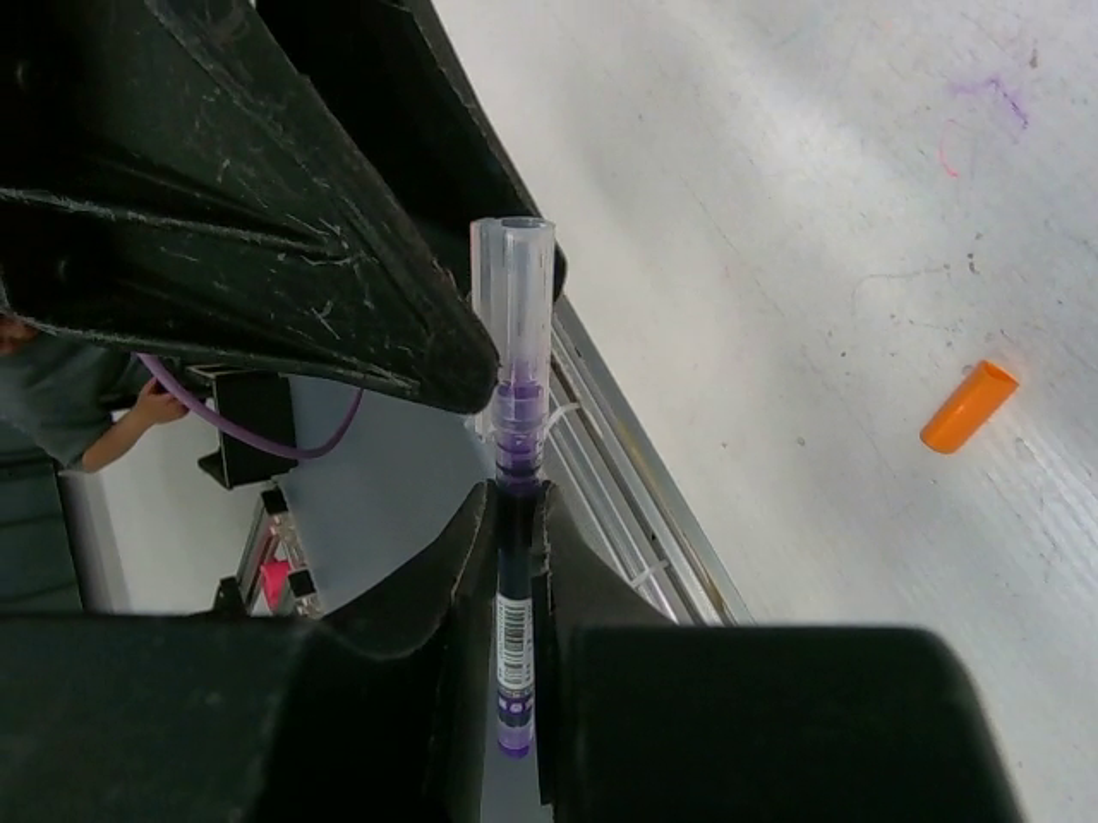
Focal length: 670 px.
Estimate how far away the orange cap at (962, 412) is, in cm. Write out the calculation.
True size ~ 3.2 cm
Edge pixels: (930, 448), (1002, 370)
Size in pixels = sqrt((1002 - 930)**2 + (448 - 370)**2) = 106 px
Depth = focal length * true size / size in pixels = 670 * 3.2 / 106 = 20.2 cm
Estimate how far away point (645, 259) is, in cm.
31.5
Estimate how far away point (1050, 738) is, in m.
0.210
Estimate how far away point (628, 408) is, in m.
0.340
